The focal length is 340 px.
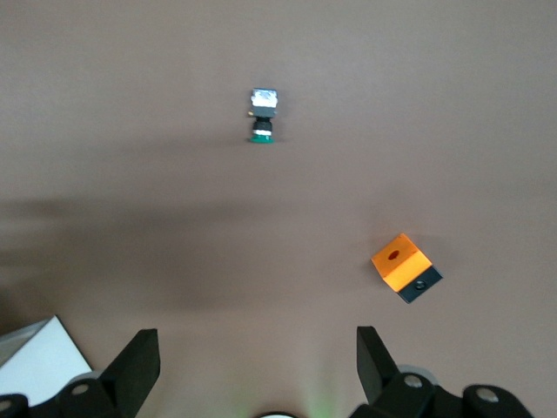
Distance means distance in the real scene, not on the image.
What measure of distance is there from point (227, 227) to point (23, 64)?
15.21 inches

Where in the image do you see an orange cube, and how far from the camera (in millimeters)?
(402, 264), 521 millimeters

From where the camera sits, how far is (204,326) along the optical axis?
634 millimetres

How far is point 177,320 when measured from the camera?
0.63 metres

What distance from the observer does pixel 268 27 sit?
0.48 metres

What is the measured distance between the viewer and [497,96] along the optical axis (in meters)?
0.51

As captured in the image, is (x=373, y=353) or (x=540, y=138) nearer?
(x=373, y=353)

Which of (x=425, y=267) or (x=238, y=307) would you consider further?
(x=238, y=307)

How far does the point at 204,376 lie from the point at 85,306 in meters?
0.27

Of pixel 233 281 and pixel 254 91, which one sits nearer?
pixel 254 91

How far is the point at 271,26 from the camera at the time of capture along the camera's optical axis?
18.94 inches

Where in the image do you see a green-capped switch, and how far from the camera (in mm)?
(263, 116), 496 mm

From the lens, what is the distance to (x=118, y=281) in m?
0.60

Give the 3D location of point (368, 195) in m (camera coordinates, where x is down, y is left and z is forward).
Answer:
(-0.025, -0.146, 0.561)

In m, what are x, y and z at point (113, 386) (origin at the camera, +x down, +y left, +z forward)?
(0.060, 0.057, 0.113)

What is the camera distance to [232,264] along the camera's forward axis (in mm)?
596

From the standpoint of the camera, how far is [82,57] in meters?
0.49

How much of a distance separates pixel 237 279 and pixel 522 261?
516 mm

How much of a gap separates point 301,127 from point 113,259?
39.6cm
